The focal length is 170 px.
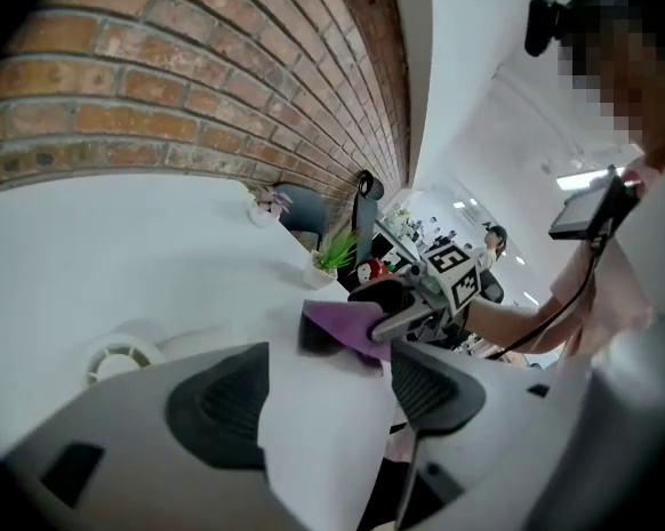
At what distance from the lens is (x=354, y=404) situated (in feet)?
0.611

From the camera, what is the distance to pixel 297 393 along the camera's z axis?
0.531 feet

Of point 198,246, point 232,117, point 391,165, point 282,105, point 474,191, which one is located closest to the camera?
point 198,246

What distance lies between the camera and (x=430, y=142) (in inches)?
42.27

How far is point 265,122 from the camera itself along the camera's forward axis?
33.2 cm

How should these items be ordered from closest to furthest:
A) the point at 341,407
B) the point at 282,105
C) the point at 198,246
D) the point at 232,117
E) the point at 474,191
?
the point at 341,407 < the point at 198,246 < the point at 232,117 < the point at 282,105 < the point at 474,191

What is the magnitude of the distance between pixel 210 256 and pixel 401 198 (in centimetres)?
304.1

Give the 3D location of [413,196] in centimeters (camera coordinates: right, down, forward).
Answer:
(142.7, -120.7, 273.6)

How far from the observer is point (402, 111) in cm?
71.3

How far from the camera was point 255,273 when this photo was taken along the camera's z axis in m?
0.247

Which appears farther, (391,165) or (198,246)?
(391,165)

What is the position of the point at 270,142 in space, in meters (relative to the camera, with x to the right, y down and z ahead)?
(-0.171, -0.340, 0.393)

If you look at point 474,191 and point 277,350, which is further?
point 474,191

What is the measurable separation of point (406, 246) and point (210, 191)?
1.576 meters

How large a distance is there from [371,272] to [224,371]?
3.396ft

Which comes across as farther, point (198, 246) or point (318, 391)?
point (198, 246)

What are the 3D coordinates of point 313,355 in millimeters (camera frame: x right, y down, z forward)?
(-24, 119, 209)

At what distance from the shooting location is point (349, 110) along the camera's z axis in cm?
48.4

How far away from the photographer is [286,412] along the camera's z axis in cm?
14.0

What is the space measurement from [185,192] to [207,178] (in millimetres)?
98

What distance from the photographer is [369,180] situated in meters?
0.980

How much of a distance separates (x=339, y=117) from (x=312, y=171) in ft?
0.779

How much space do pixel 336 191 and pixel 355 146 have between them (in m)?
0.287
